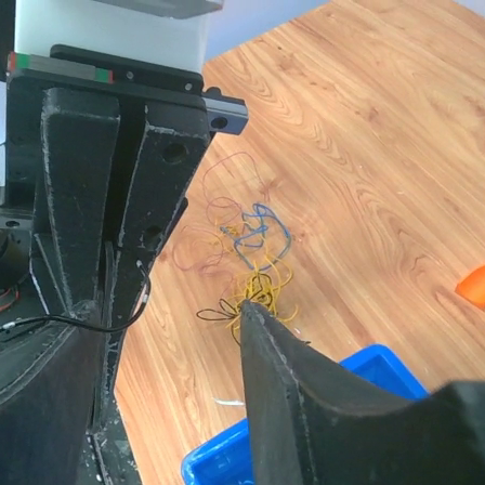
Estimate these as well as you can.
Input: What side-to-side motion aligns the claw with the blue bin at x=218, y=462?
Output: 34 mm to the right
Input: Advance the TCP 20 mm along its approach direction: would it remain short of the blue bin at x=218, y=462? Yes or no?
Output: yes
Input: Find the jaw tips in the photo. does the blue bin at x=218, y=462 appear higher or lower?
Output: lower
